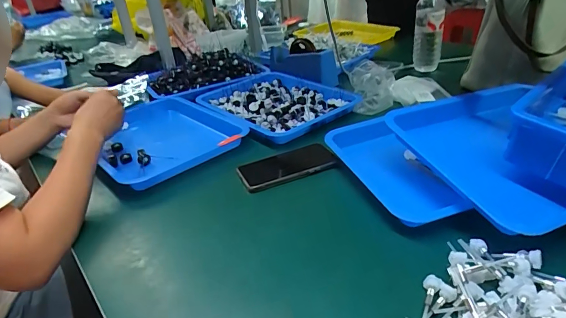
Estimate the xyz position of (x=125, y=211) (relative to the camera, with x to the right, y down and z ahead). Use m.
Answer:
(-0.248, 0.082, 0.590)

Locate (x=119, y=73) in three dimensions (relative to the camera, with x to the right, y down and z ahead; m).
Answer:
(-0.475, -0.248, 1.092)

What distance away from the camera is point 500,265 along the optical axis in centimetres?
39.9

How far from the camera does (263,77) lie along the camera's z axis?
0.98m

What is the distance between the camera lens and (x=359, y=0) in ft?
6.42

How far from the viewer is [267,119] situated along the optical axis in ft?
2.49

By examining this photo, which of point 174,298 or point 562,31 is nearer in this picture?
point 174,298

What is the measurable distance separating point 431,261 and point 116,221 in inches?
17.64

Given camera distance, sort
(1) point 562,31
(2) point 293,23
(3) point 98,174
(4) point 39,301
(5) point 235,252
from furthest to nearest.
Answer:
(2) point 293,23
(1) point 562,31
(3) point 98,174
(4) point 39,301
(5) point 235,252

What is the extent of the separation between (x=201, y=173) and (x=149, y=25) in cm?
77.1

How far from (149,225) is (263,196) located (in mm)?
175

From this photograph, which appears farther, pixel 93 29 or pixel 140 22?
pixel 93 29

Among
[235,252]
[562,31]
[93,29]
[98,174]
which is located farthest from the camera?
[93,29]

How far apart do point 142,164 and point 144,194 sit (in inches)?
3.55

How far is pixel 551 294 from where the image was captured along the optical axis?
1.181 ft

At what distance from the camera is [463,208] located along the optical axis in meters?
0.49

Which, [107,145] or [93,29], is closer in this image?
[107,145]

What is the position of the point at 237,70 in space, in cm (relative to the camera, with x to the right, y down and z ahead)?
(-13.1, -25.4, 107.2)

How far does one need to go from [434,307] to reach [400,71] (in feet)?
2.52

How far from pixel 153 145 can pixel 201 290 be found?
17.21 inches

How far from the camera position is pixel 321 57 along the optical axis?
96.6 cm

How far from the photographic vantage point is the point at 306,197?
1.939 feet

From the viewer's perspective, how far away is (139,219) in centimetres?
56.9
